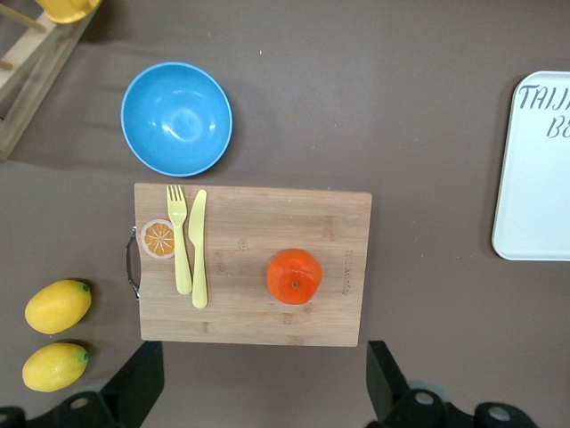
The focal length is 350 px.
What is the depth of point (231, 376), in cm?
54.3
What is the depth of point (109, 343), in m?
0.528
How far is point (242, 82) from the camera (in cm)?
45.5
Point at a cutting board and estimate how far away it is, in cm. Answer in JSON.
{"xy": [252, 222], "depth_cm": 48.5}
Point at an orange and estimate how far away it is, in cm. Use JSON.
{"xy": [294, 271], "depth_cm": 44.3}
